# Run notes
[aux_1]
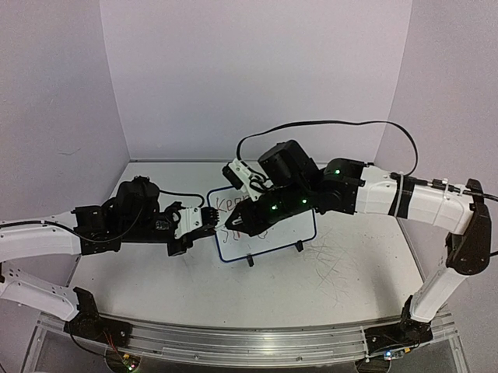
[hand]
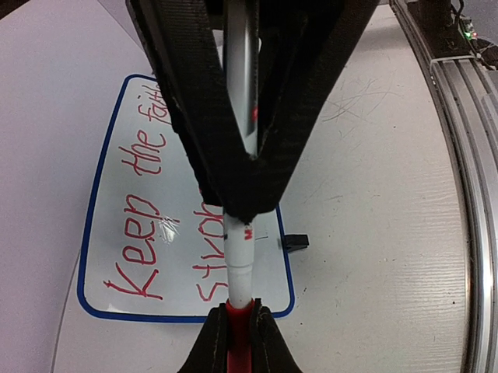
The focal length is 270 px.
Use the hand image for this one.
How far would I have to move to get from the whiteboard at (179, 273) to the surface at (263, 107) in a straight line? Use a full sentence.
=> The distance from the whiteboard at (179, 273) to the surface at (263, 107) is 189 millimeters.
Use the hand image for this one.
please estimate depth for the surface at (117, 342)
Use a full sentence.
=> Relative to the camera, the surface at (117, 342) sits at a depth of 361 millimeters.
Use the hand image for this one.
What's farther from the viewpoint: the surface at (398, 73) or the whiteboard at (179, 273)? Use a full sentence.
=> Of the surface at (398, 73) and the whiteboard at (179, 273), the more distant from the viewpoint is the surface at (398, 73).
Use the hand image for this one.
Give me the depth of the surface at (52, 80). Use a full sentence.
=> The distance between the camera and the surface at (52, 80) comes out to 515 millimeters.
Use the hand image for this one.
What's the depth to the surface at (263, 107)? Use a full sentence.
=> The camera sees the surface at (263, 107) at a depth of 77 millimeters.
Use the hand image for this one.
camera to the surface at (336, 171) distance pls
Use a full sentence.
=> The distance between the camera and the surface at (336, 171) comes out to 333 millimeters.
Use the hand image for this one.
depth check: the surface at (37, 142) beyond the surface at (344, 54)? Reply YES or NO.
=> YES
